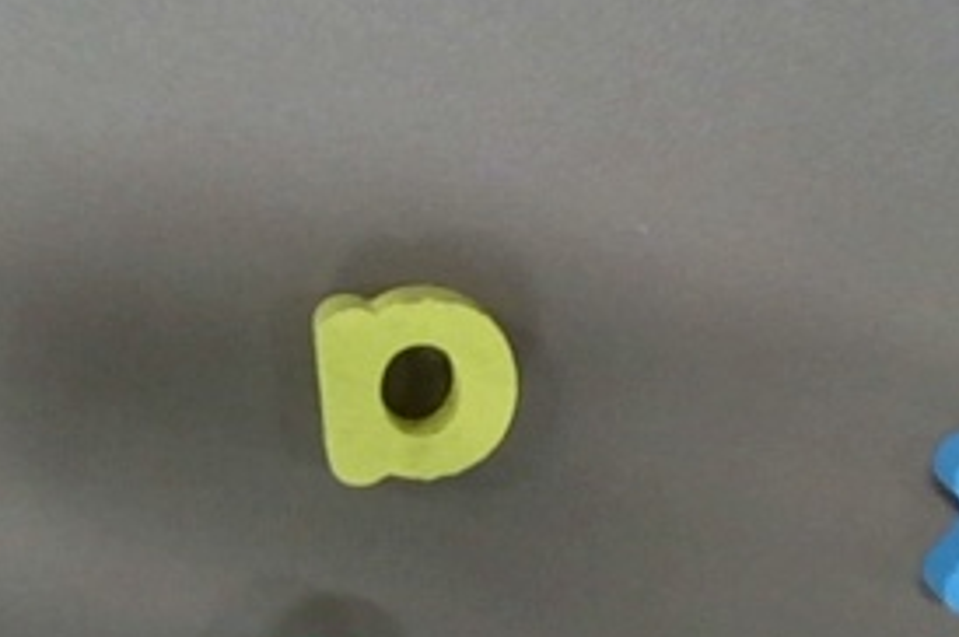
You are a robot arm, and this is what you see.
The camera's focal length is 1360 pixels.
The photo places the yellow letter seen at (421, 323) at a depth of 17 centimetres.
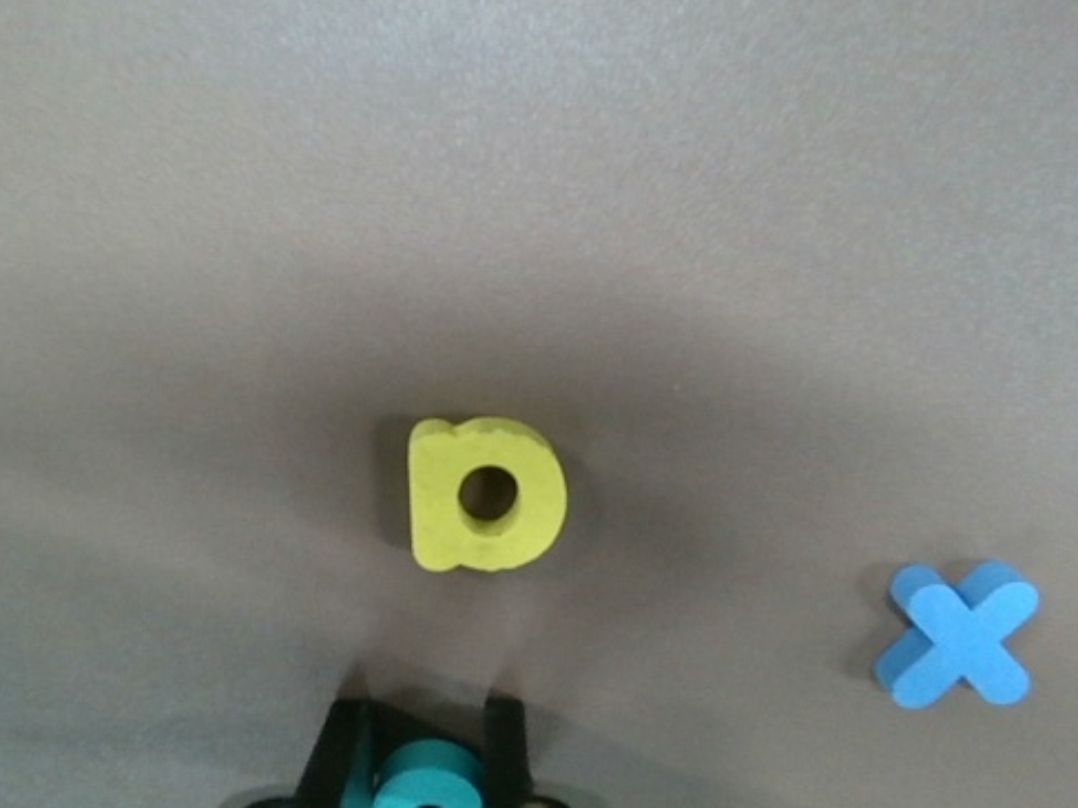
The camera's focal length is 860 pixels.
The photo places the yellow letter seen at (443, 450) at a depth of 13 centimetres.
